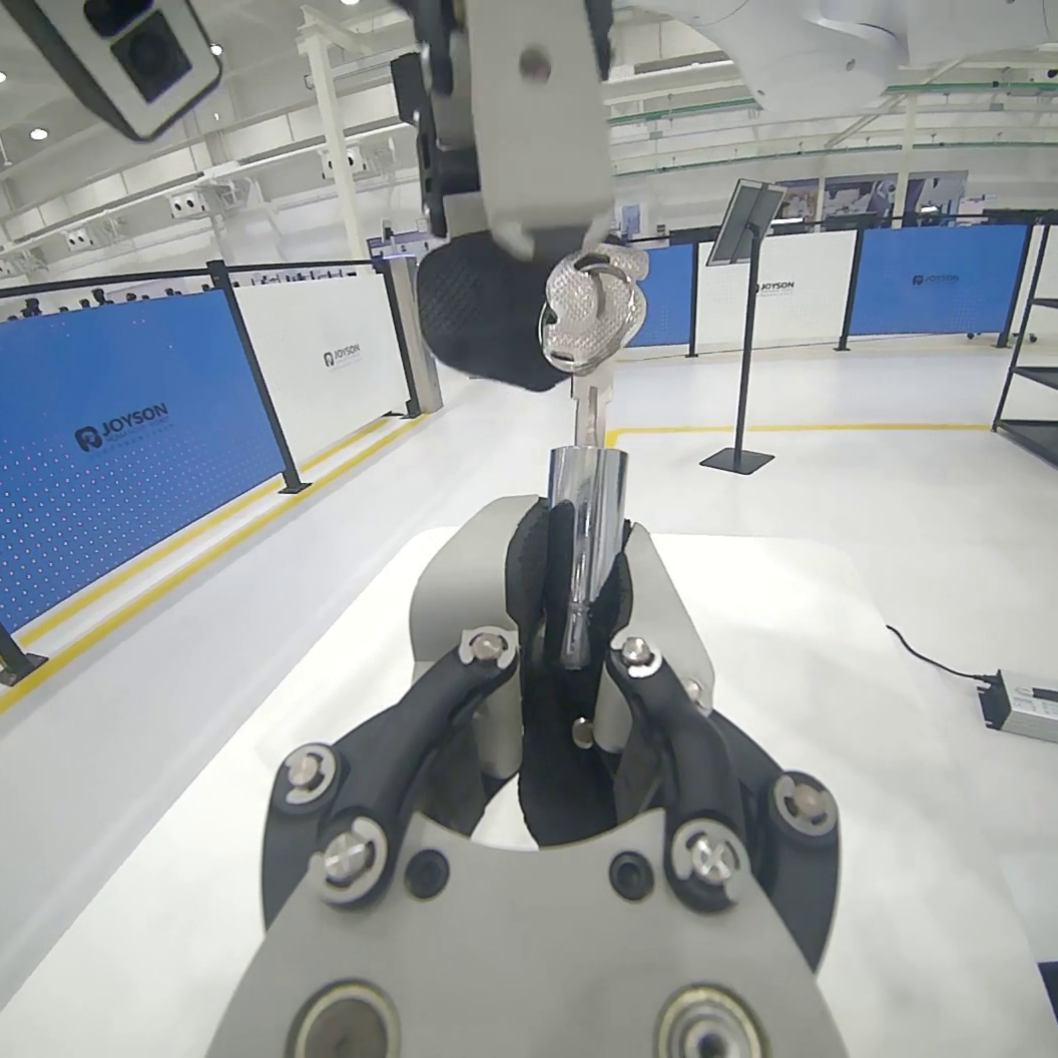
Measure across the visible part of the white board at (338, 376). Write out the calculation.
True size ≈ 94.0 cm
Endpoints: (307, 281), (356, 429)
Apparent size = √((356 - 307)² + (429 - 281)²) = 156 px
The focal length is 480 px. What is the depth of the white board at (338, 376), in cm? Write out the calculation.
Depth = focal length × true size / apparent size = 480 × 94.0 / 156 = 289.2 cm
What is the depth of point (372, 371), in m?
3.47
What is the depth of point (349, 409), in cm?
323.4
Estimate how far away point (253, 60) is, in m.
4.42
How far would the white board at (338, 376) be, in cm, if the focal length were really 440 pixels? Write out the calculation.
Depth = focal length × true size / apparent size = 440 × 94.0 / 156 = 265.1 cm
